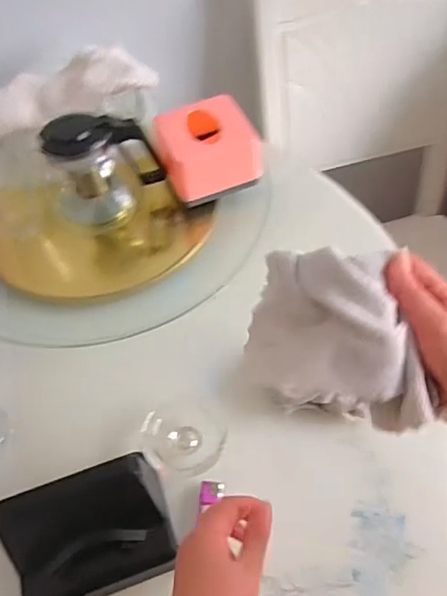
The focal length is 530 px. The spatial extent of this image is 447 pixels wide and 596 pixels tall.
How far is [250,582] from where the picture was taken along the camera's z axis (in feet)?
1.155

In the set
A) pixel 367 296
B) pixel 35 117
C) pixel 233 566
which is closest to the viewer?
pixel 367 296

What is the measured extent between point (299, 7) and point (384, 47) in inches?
7.04

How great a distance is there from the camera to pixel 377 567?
0.478 metres

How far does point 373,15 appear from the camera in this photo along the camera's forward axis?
875 mm

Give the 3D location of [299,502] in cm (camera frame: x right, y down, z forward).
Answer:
(7.3, 19.8, 50.3)

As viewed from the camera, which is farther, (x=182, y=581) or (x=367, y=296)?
(x=182, y=581)

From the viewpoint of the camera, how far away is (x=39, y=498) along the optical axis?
46.3 cm

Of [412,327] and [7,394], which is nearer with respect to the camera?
[412,327]

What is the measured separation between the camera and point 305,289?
0.334 meters

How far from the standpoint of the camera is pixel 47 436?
594 millimetres

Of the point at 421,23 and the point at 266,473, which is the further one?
the point at 421,23

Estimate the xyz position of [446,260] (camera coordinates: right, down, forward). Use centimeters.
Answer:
(46.1, -7.7, 108.0)

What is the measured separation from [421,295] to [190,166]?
17.14 inches

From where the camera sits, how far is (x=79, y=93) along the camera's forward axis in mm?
718

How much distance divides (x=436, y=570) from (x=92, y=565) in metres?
0.313

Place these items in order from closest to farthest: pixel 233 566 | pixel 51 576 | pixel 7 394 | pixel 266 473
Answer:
1. pixel 233 566
2. pixel 51 576
3. pixel 266 473
4. pixel 7 394

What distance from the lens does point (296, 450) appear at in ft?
1.726

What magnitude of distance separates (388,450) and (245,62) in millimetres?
671

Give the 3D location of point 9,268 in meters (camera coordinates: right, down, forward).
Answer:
(-0.293, -0.040, 0.733)

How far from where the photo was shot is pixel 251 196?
0.730 meters

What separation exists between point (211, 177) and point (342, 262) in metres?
0.404

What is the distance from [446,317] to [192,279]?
18.30 inches
